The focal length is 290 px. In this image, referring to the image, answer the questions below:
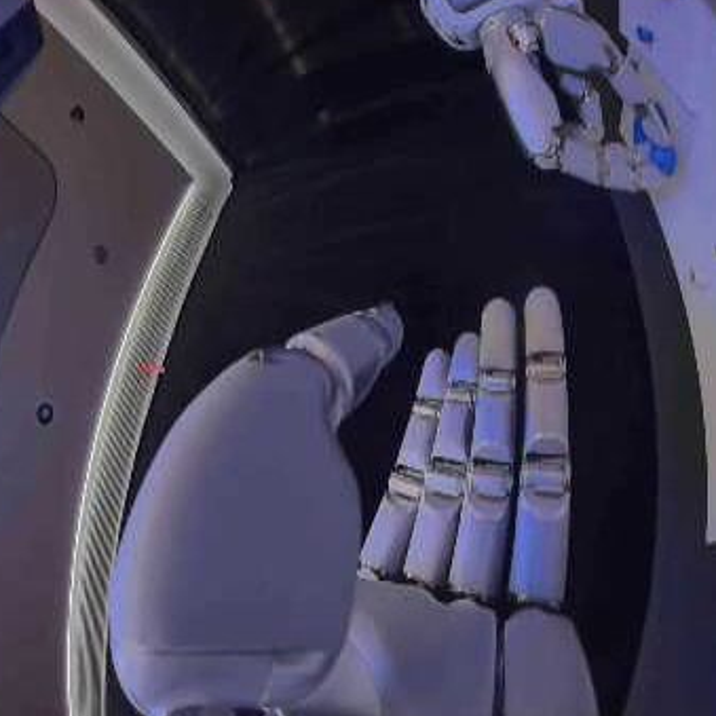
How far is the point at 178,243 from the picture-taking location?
106.0 centimetres

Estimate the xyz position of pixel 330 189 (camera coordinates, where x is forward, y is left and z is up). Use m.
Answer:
(0.955, 0.092, 0.479)

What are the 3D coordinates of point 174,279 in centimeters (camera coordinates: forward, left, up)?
(102.2, 74.4, 28.0)

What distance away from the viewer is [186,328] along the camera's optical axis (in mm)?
953

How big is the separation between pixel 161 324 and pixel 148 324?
51mm

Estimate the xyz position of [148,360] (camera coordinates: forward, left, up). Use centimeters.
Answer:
(90.0, 77.9, 1.8)

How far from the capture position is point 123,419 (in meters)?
0.803

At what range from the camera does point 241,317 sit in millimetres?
846

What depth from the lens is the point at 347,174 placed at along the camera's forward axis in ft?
3.134

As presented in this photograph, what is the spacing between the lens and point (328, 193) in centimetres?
94.6

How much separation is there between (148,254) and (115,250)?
14.5 cm

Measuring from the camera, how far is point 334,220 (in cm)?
86.9

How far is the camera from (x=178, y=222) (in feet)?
3.521

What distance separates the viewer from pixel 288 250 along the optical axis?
0.892 meters
